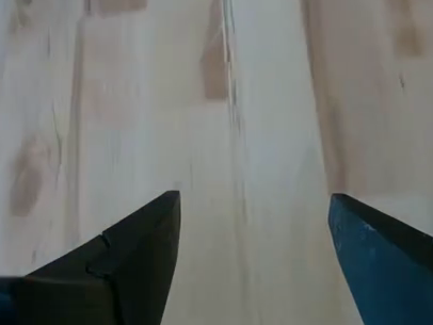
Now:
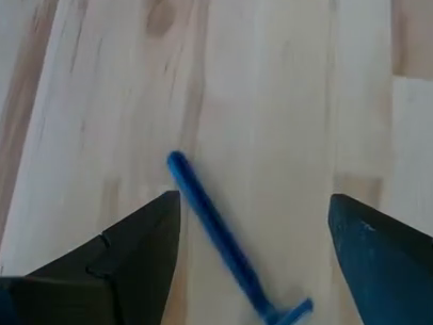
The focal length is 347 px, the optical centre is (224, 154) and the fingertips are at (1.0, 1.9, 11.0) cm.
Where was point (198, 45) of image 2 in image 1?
[70, 215]
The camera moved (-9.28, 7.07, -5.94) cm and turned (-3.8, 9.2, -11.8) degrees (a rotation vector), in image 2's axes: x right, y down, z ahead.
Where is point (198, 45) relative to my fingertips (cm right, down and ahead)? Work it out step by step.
Same point in image 1: (70, 215)
Lens distortion: small
Corrected for the turn = (70, 215) rotated by (3.8, -9.2, 11.8) degrees = (-9, 155)
Parallax in x = -9 − 198 = -207 px
Pixels from centre = -9 − 224 = -233 px
Depth = (focal length × move right − pixels from centre × move ahead) ÷ parallax = (347 × (-9.28) − (-233) × (-5.94)) ÷ (-207) = (-3220.16 − 1384.02) ÷ (-207) = -4604.18 ÷ (-207) = 22.2 cm
Right of the camera = (x − centre x) × depth ÷ focal length = (198 − 224) × 22.2 ÷ 347 = -1.7 cm
Down from the camera = (y − centre y) × depth ÷ focal length = (45 − 154) × 22.2 ÷ 347 = -7.0 cm
From the fingertips = (right, down, depth) − fingertips = (-1.7, -7.0, 22.2) − (1.0, 1.9, 11.0) = (-2.7, -8.9, 11.2) cm
If I closed now, would that point be between the fingertips? no
